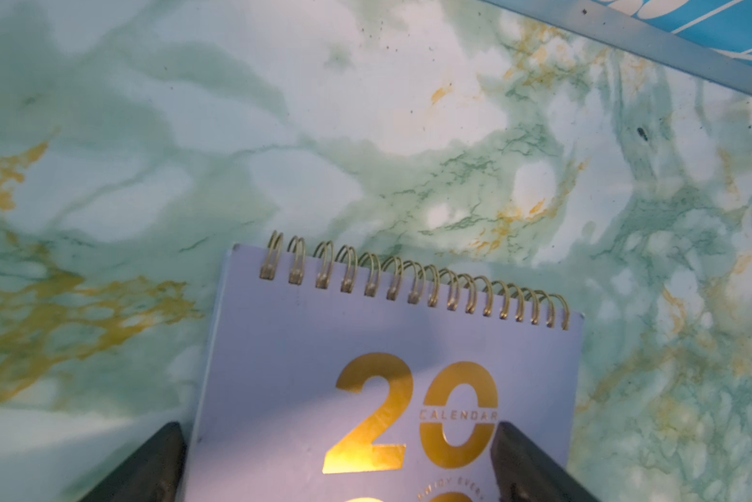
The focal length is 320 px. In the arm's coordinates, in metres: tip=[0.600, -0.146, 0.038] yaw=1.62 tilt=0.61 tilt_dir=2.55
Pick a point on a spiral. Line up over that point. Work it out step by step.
Spiral: pixel (415, 281)
Spot straight below the gripper: (321, 424)
Error right in the picture ≈ 0.035 m
Error up in the picture ≈ 0.042 m
Picture right, in the arm's axes = (cos(yaw), sin(yaw)) = (cos(1.62), sin(1.62)) = (-0.049, 0.999)
Picture up, in the arm's axes = (-sin(yaw), cos(yaw)) = (-0.999, -0.049)
Move = error right × picture right + error up × picture up = 0.035 × (-0.049, 0.999) + 0.042 × (-0.999, -0.049) = (-0.044, 0.033) m
Target = tip + move = (0.600, -0.146) + (-0.044, 0.033) = (0.556, -0.113) m
Distance to move = √((-0.044)² + 0.033²) = 0.055 m
Already lined up (within 0.02 m)? 0.055 ≥ 0.02, so no
